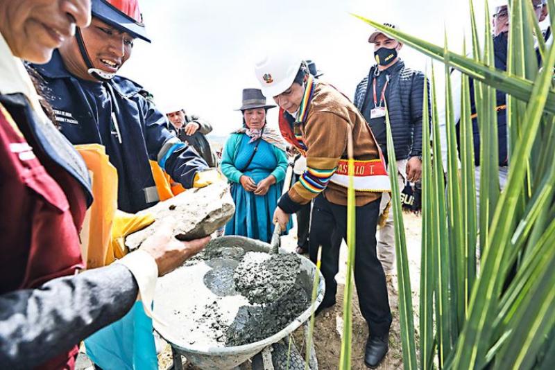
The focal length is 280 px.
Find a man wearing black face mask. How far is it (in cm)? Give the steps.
Position in the image: (402, 121)
Endpoints: (389, 23), (389, 279)
Size in pixels = 279 - 23 = 256 px
Real size ≈ 173.2 cm
Depth = focal length · real size / size in pixels = 280 · 173.2 / 256 = 189.4 cm
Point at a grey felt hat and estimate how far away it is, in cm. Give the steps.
Position in the image: (254, 100)
Endpoints: (243, 98), (275, 105)
Size in pixels = √((275 - 243)² + (105 - 98)²) = 33 px
Real size ≈ 25.6 cm
Depth = focal length · real size / size in pixels = 280 · 25.6 / 33 = 217.2 cm
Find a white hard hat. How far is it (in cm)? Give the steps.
Position in the image: (277, 72)
Endpoints: (261, 89), (295, 55)
Size in pixels = √((295 - 261)² + (89 - 55)²) = 48 px
Real size ≈ 25.1 cm
Depth = focal length · real size / size in pixels = 280 · 25.1 / 48 = 146.4 cm
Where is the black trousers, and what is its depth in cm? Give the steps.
Position in the image: (363, 259)
Endpoints: (322, 194), (384, 334)
Size in pixels = √((384 - 322)² + (334 - 194)²) = 153 px
Real size ≈ 79.9 cm
Depth = focal length · real size / size in pixels = 280 · 79.9 / 153 = 146.2 cm
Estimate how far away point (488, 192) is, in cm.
41.5
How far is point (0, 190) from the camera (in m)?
0.522
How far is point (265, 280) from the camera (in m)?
1.156
